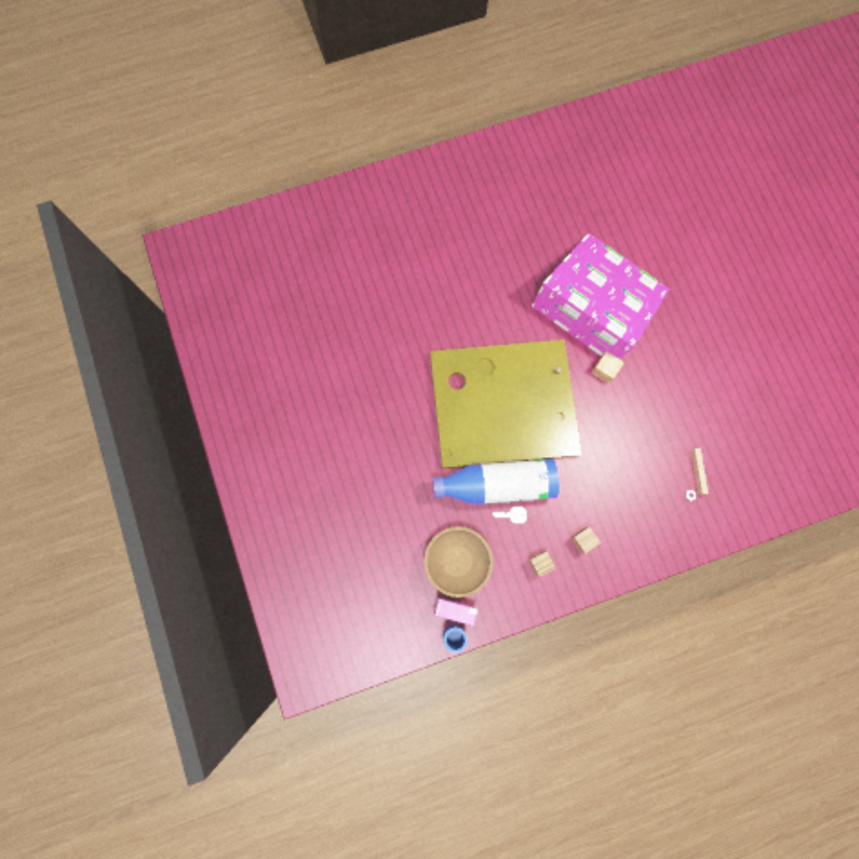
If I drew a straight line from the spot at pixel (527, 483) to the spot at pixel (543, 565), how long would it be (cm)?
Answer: 11.6 centimetres
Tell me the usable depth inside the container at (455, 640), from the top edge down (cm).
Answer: 3.8 centimetres
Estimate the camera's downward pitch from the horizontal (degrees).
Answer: 79 deg
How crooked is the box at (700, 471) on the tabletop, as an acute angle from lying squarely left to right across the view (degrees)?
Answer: 85 deg
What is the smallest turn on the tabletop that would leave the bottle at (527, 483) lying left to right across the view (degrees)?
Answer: 5 deg
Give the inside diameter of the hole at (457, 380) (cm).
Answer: 2.6 centimetres
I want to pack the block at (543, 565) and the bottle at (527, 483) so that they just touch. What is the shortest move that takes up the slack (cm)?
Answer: 7.2 centimetres
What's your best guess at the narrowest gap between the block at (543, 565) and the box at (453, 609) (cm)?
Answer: 9.7 centimetres
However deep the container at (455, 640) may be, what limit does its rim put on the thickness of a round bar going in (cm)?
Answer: 2.4 centimetres
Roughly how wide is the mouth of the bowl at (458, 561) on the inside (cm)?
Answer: 8.6 centimetres
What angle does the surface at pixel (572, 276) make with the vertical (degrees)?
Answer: 61 deg
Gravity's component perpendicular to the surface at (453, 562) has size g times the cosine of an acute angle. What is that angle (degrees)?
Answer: 1 deg
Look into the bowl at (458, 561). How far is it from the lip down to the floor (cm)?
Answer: 2.6 centimetres
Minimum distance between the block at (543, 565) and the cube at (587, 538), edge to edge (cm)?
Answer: 4.3 centimetres
